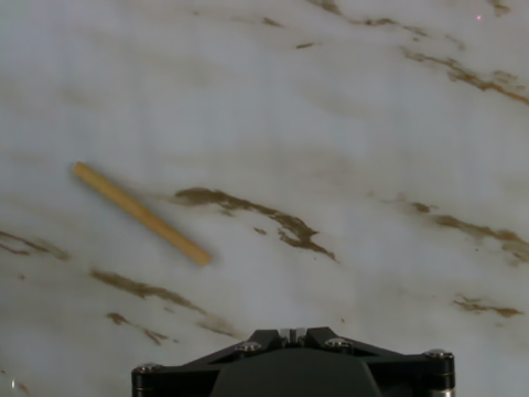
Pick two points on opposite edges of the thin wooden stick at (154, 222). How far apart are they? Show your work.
True size: about 10.2 cm
Edges: (74, 165), (208, 261)
Size in pixels = sqrt((208 - 74)^2 + (261 - 165)^2) = 165 px
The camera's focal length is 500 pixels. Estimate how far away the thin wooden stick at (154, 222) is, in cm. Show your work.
Depth = focal length * true size / size in pixels = 500 * 10.2 / 165 = 30.9 cm
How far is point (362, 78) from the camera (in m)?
0.308
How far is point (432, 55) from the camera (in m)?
0.307
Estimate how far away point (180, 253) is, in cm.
31.9
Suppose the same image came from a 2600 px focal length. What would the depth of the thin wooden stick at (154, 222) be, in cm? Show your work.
Depth = focal length * true size / size in pixels = 2600 * 10.2 / 165 = 160.7 cm
